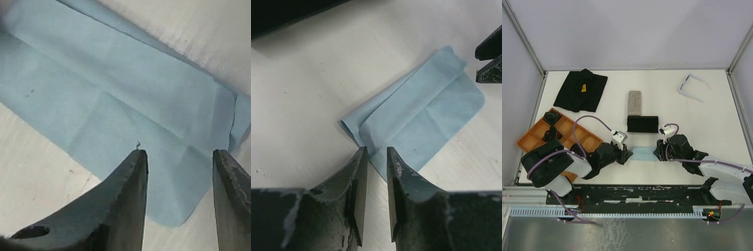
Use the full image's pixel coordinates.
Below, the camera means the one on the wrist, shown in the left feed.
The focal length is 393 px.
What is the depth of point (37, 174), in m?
0.197
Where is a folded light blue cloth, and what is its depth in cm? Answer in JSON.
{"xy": [104, 91], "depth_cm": 18.6}
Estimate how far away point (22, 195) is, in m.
0.199
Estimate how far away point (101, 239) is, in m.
0.070
